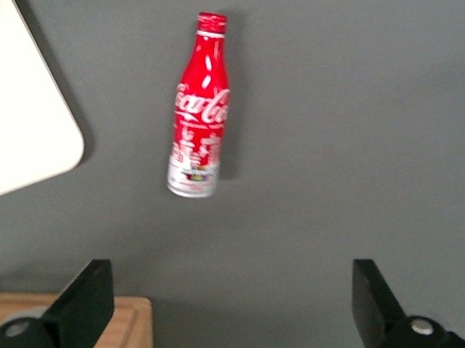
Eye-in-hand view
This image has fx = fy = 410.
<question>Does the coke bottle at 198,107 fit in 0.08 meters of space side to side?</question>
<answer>yep</answer>
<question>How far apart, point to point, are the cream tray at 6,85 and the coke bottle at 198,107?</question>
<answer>approximately 21.4 centimeters</answer>
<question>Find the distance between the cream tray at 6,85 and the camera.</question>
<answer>approximately 43.1 centimeters</answer>
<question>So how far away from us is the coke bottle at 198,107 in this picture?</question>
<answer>approximately 39.5 centimeters</answer>
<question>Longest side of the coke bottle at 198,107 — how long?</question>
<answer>approximately 18.5 centimeters</answer>
